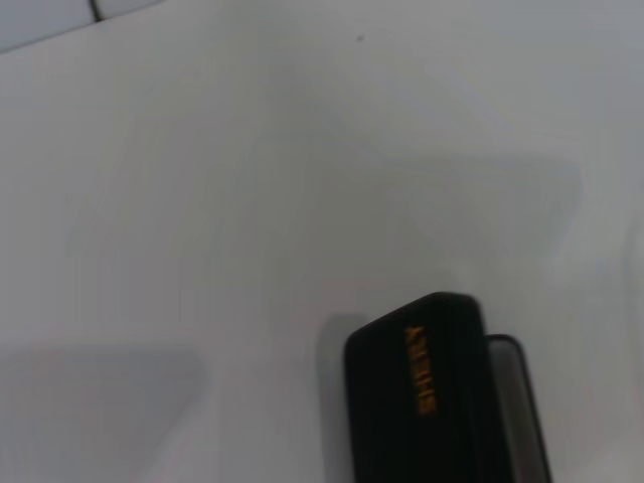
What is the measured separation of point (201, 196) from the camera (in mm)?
302

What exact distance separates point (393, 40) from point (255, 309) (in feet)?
0.593

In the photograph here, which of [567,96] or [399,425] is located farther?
[567,96]

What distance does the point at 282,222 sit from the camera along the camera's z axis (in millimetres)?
300

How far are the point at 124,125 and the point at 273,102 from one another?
3.07 inches

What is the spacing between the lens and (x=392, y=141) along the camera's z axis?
1.071ft

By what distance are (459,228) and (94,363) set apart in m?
0.182

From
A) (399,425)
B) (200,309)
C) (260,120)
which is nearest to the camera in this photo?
(399,425)

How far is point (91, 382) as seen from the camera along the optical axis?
0.260 metres

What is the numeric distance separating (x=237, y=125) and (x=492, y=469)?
210 mm

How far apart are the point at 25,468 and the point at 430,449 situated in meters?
0.158

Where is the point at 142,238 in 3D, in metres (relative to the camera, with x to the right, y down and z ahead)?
(-0.081, -0.003, 0.290)

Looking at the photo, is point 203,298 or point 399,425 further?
point 203,298

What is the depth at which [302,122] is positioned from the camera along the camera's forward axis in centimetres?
32.6

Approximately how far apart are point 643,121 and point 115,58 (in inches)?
11.51

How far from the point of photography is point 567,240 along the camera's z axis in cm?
30.9

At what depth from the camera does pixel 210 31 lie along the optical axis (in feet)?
1.134

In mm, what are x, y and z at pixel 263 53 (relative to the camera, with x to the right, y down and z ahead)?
(-29, -106, 343)

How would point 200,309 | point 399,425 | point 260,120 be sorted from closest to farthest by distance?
point 399,425 < point 200,309 < point 260,120

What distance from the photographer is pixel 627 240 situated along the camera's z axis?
12.26 inches

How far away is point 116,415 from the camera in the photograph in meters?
0.255

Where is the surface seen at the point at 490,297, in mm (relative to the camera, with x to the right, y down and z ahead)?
(83, 25, 292)

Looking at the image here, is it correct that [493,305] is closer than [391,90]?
Yes
